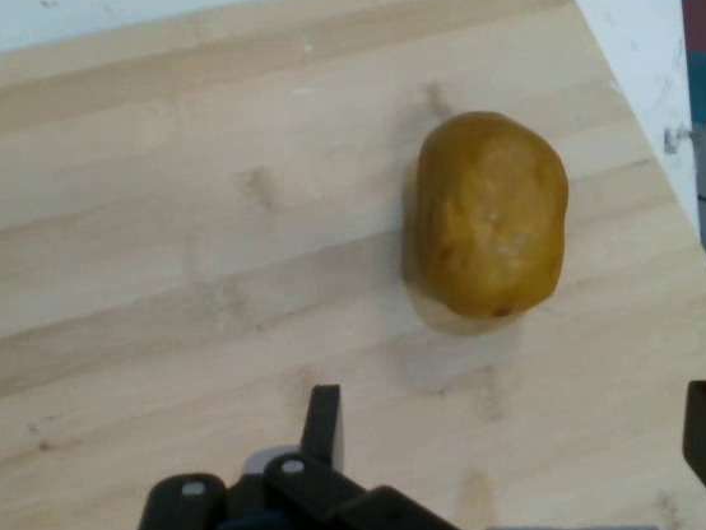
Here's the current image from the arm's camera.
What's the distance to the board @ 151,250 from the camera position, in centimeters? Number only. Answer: 34.2
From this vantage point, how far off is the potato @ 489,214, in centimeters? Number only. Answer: 30.1
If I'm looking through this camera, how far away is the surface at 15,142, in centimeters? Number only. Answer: 35.7
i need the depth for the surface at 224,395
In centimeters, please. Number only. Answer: 32.2
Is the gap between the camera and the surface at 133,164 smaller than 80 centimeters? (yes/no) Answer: yes
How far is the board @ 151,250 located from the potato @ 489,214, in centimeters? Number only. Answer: 14.9
